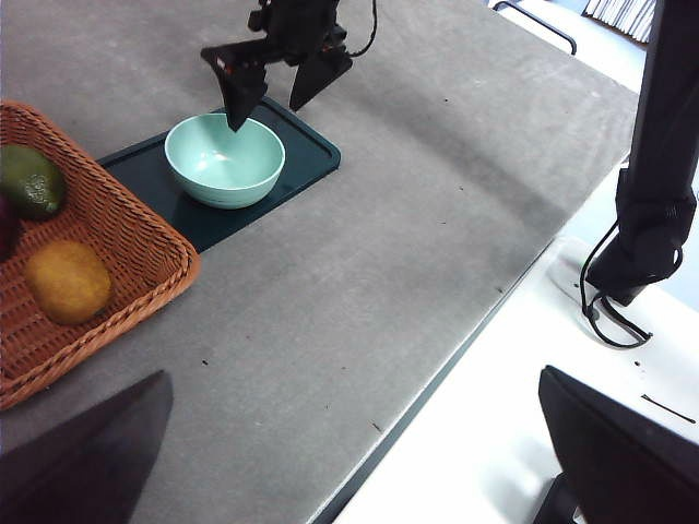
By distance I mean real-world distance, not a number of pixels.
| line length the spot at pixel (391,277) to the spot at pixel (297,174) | 177 millimetres. |
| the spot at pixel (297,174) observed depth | 597 millimetres. |
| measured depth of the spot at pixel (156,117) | 612 millimetres. |
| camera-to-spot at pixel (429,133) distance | 709 millimetres. |
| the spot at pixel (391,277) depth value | 530 millimetres. |
